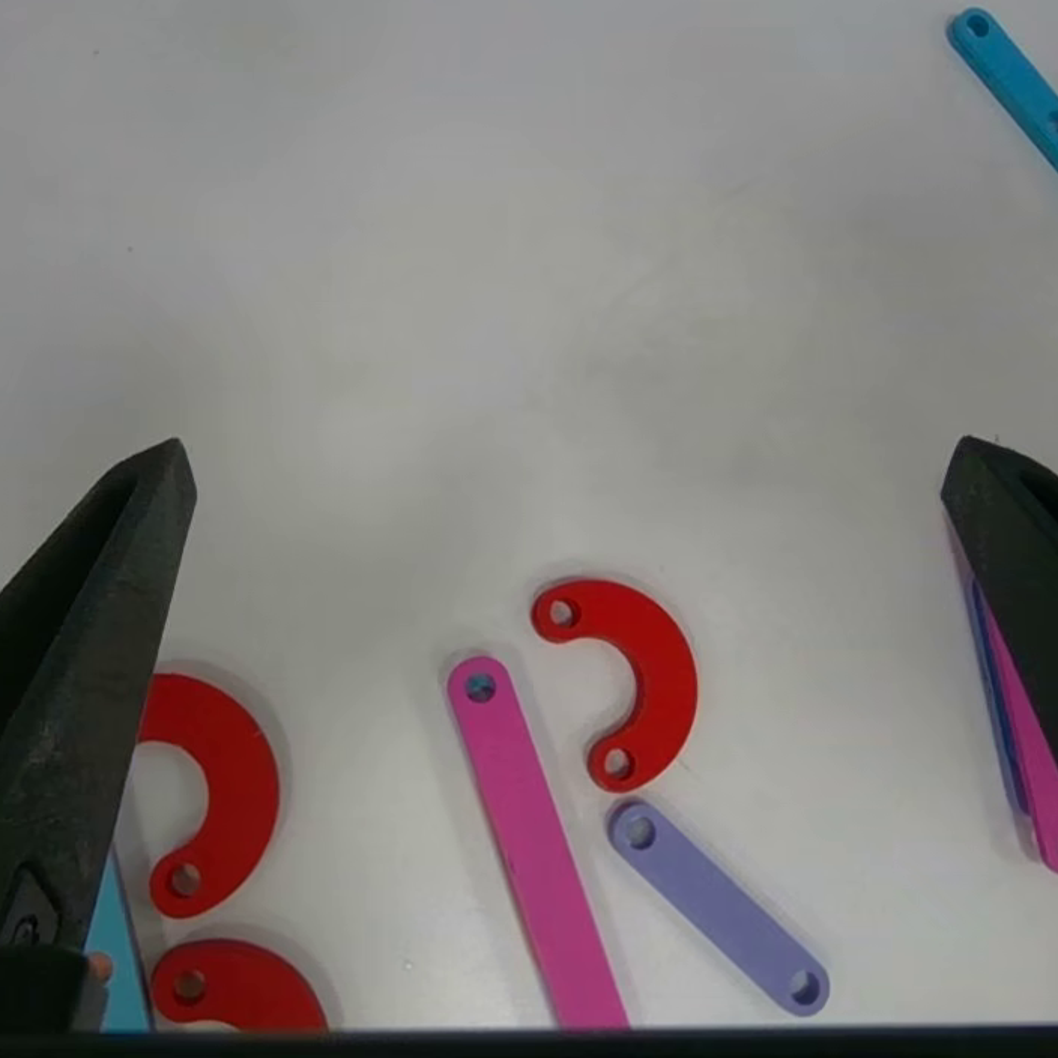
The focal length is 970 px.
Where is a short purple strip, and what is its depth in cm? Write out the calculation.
Position in the image: (719, 906)
Edge pixels: (613, 807), (822, 1006)
Span in the image = sqrt((822 - 613)^2 + (1006 - 807)^2) = 289 px
Actual span: about 9.2 cm
Distance = focal length * actual span / span in the image = 970 * 9.2 / 289 = 30.9 cm
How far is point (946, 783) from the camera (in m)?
0.328
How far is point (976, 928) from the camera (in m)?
0.320
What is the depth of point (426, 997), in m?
0.287
